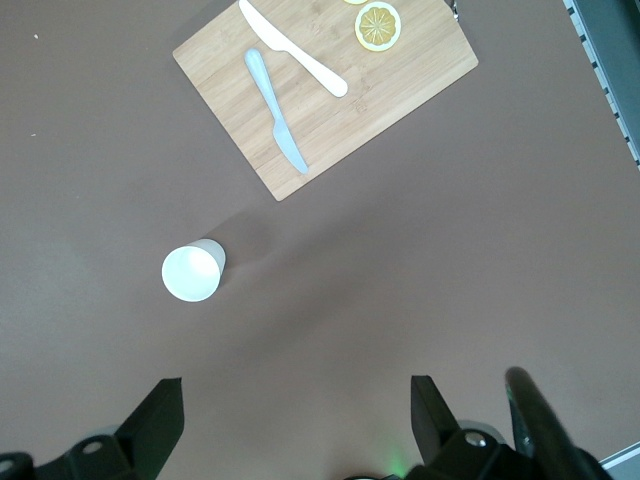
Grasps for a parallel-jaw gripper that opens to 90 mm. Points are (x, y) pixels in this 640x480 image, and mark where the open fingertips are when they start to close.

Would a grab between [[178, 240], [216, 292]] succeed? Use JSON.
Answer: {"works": true}

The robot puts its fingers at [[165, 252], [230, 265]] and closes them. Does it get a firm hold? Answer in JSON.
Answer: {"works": true}

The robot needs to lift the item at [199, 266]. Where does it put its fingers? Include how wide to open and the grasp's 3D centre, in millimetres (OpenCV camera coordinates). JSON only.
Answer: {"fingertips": [[173, 244], [223, 287]], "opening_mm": 90, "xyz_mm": [-171, 34, 536]}

